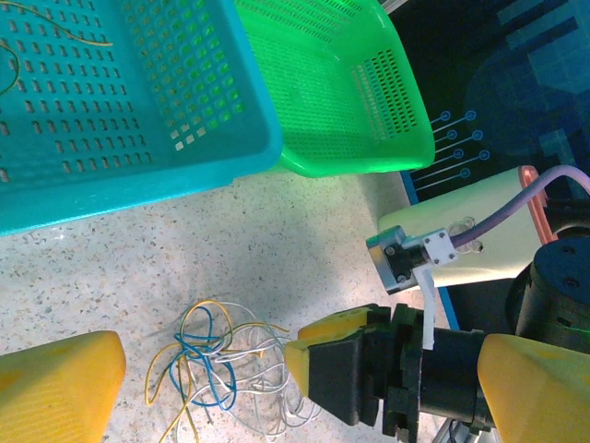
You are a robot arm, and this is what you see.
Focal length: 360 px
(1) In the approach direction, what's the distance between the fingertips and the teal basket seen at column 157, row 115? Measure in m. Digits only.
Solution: 0.242
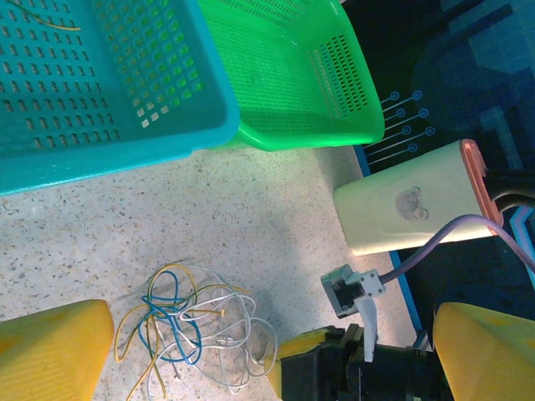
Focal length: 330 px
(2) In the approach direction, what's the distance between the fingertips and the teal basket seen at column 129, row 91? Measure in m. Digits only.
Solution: 0.237
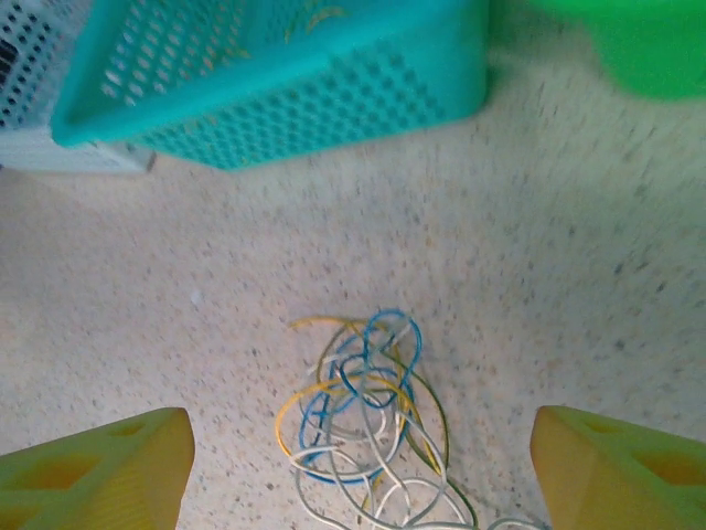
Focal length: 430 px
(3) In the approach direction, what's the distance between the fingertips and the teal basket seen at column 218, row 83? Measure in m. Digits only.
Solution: 0.119
